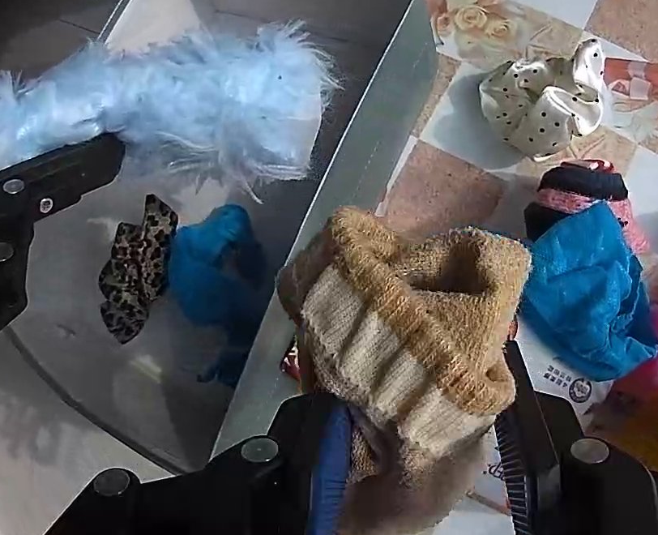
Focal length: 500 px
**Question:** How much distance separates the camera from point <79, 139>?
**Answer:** 14.2 cm

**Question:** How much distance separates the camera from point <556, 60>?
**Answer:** 26.2 cm

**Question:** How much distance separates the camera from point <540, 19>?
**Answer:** 29.3 cm

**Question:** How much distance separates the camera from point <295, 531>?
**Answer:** 7.0 cm

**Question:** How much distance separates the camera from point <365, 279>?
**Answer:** 9.5 cm

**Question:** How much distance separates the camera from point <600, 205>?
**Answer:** 20.4 cm

